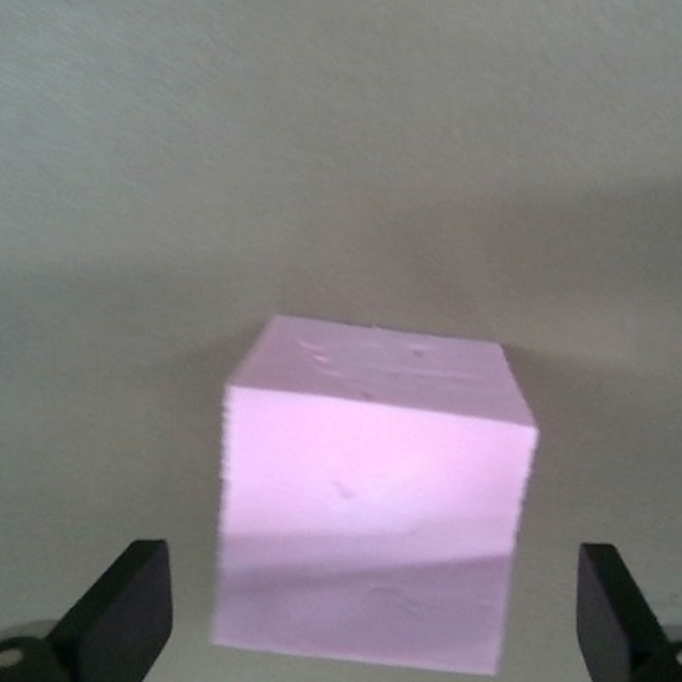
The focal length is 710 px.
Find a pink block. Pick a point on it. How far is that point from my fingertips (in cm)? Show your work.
Where the fingertips would meet: pixel (373, 583), depth ≈ 16.4 cm
Pink block: pixel (378, 463), depth ≈ 13.7 cm
Forward = object depth - fingertip depth = 13.7 - 16.4 = -2.7 cm
Right of the fingertips ≈ 0.3 cm
Down from the fingertips ≈ -3.4 cm
Distance = √(forward² + right² + down²) = √((-2.7)² + 0.3² + (-3.4)²) = 4.4 cm
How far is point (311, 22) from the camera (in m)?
0.174
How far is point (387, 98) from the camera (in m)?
0.179
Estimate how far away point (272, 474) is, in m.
0.138
